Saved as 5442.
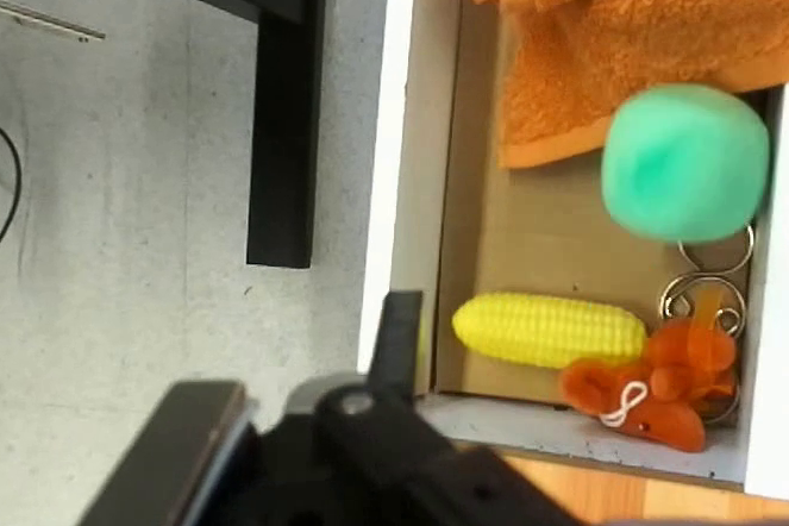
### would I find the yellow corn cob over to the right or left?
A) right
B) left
A

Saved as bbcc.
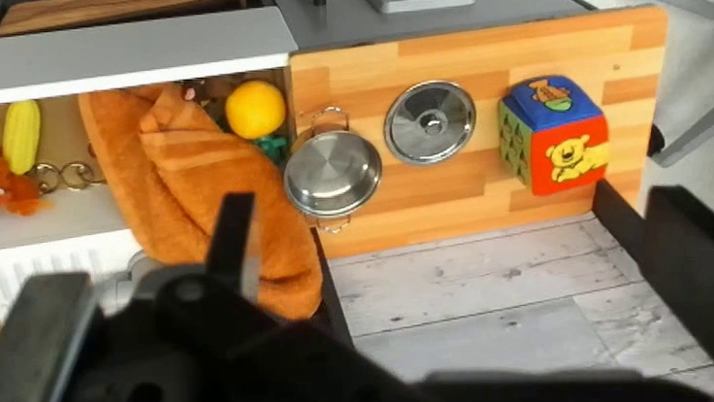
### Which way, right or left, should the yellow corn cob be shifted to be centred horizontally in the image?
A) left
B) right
B

